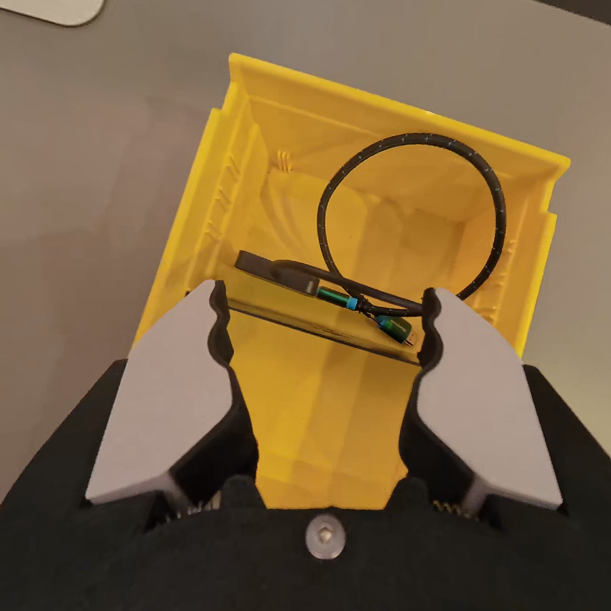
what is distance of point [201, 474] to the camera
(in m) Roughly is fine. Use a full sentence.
Point [201, 474] is at a depth of 0.07 m.
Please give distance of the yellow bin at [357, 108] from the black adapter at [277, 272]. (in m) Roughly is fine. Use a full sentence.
Going straight from the yellow bin at [357, 108] to the black adapter at [277, 272] covers 0.11 m.
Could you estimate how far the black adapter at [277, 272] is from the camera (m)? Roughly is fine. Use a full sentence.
The black adapter at [277, 272] lies at roughly 0.23 m from the camera.
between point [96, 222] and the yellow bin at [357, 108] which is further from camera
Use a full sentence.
From the camera's viewpoint, the farther of point [96, 222] and the yellow bin at [357, 108] is point [96, 222].
